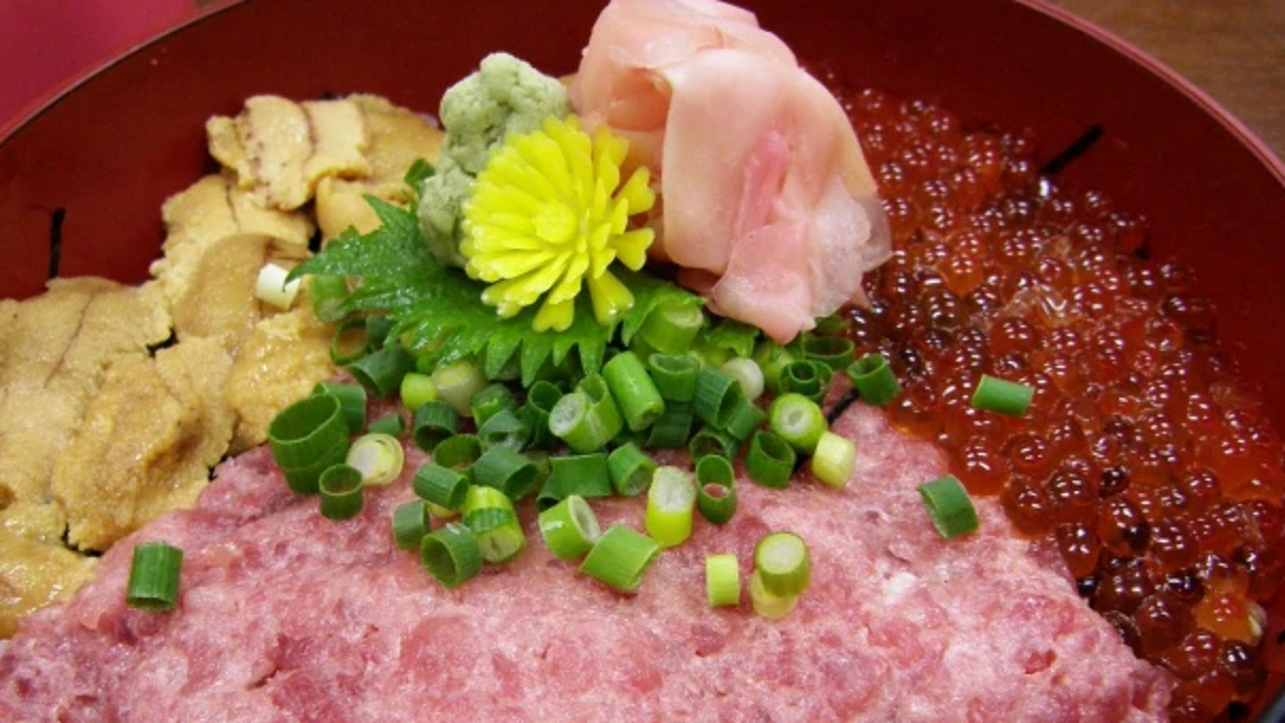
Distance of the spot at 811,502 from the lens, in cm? 21.0cm.
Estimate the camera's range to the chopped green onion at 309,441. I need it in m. 0.210m.
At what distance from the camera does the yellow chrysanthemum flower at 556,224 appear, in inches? 8.3in.
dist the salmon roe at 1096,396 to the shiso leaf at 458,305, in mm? 87mm.
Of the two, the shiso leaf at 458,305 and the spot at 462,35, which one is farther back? The spot at 462,35.
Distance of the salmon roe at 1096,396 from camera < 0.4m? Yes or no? Yes.
